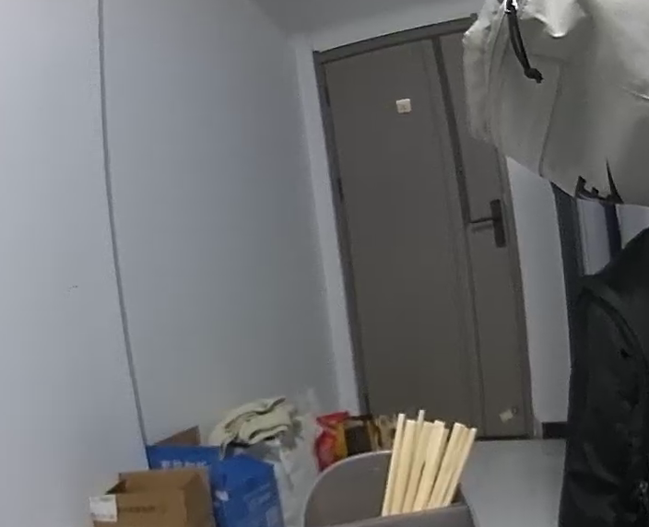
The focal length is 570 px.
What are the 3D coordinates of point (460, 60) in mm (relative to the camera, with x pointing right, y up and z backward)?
(631, 1013, -2581)

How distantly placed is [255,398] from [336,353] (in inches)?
30.69

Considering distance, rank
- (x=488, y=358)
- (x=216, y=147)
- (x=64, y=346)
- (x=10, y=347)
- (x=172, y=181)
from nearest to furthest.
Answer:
(x=10, y=347) → (x=64, y=346) → (x=172, y=181) → (x=216, y=147) → (x=488, y=358)

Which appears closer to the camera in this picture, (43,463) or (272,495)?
(43,463)

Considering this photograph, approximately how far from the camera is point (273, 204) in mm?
2417

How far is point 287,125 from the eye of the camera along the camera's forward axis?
104.53 inches

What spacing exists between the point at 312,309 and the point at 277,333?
1.216 feet

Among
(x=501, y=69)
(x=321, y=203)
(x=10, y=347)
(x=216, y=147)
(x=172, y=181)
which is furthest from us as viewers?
(x=321, y=203)

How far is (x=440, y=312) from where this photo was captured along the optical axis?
2.62m

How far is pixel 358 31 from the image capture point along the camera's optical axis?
110.10 inches

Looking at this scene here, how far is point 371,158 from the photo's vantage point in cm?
277.1

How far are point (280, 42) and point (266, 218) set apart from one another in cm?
103.6

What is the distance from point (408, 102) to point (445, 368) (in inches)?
51.11

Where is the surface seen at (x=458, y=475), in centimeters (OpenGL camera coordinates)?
(8.6, -13.2, -33.5)

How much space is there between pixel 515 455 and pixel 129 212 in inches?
68.92

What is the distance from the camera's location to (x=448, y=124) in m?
2.61

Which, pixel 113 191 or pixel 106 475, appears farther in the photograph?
pixel 113 191

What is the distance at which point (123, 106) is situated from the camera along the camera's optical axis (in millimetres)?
1631

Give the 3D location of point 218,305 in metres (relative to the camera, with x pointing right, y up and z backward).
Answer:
(-0.363, -0.138, -1.940)

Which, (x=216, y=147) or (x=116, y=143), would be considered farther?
(x=216, y=147)

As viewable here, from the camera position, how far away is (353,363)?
276.4 cm

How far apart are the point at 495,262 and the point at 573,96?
7.082ft

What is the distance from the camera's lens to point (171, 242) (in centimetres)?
175.5
